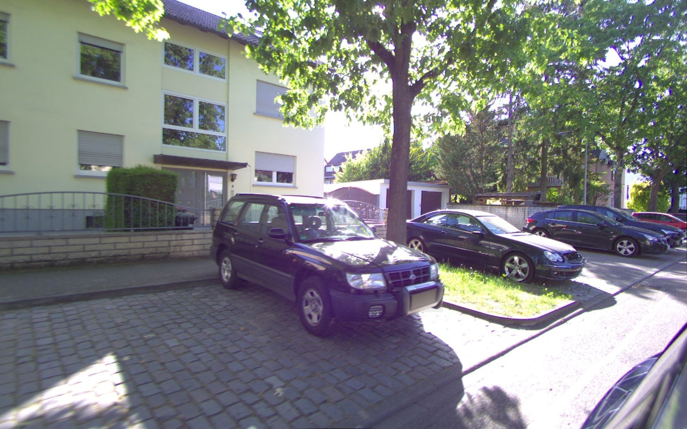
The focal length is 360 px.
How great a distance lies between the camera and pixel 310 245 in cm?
439

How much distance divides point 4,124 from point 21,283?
696 cm

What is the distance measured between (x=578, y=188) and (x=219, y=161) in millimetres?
24964

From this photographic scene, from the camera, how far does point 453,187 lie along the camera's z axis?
74.8 feet

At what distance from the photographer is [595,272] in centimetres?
839

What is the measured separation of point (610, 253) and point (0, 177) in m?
18.5

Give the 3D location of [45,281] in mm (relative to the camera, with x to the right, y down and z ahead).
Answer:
(-4574, 1060, 5530)

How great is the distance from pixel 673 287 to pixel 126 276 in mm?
10572

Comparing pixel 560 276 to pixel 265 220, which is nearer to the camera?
pixel 265 220

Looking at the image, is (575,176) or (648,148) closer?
(575,176)

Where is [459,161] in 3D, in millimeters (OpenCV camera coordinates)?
(7142, -2822, 21044)

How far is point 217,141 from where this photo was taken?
14.5 m

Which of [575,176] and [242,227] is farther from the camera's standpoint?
[575,176]

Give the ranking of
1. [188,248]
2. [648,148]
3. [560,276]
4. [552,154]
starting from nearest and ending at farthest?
[560,276], [188,248], [552,154], [648,148]

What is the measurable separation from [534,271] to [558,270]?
0.42 metres

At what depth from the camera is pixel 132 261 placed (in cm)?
731

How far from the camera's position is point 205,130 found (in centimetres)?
1312

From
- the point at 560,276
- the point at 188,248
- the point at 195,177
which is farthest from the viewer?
the point at 195,177

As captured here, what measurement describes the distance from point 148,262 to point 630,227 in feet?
47.6

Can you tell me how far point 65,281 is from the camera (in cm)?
558

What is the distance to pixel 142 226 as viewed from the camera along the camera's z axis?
25.0 ft

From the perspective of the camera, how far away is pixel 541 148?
2490 cm

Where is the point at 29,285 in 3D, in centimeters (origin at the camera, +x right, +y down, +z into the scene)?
(-456, 107, 523)
